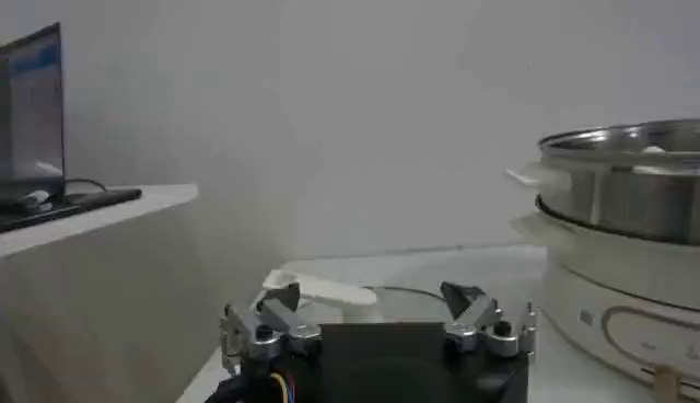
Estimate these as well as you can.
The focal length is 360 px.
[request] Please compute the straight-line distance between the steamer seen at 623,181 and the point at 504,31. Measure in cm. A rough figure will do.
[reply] Estimated: 43 centimeters.
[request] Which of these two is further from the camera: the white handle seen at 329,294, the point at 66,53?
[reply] I think the point at 66,53.
